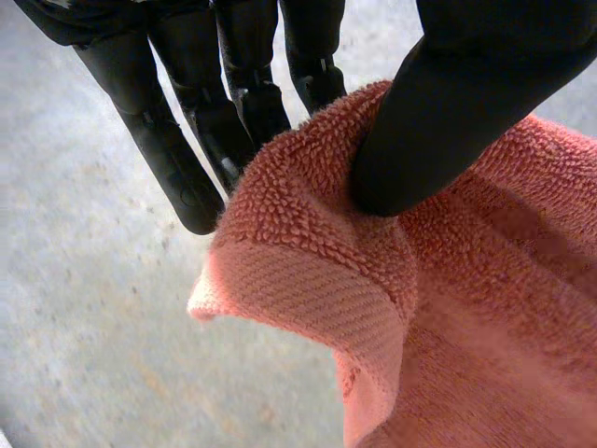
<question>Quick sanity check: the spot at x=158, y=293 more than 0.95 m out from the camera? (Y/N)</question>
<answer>N</answer>
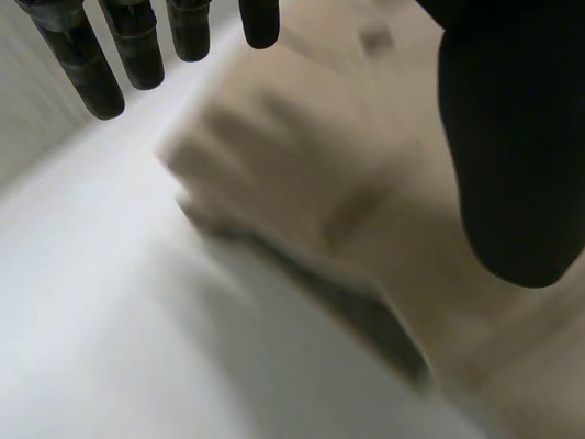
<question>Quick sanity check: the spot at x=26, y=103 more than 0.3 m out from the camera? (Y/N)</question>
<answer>Y</answer>
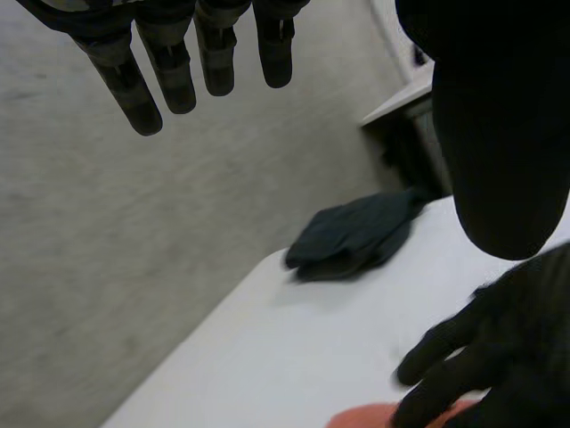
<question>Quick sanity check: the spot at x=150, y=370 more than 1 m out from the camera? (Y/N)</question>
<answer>N</answer>
